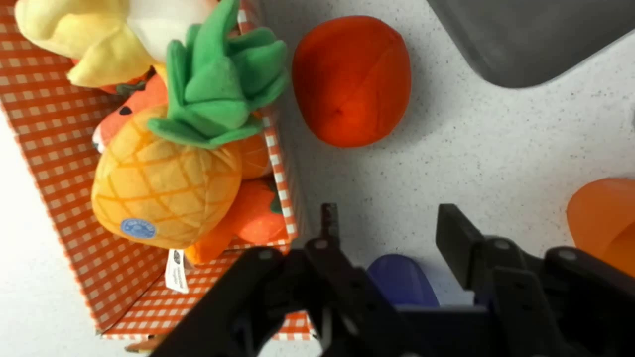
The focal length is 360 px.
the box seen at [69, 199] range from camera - 26 cm
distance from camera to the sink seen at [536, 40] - 24 cm
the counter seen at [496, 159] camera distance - 27 cm
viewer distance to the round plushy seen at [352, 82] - 20 cm
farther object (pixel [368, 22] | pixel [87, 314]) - pixel [87, 314]
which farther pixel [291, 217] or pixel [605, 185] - pixel [605, 185]
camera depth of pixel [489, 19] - 24 cm
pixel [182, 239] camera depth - 22 cm
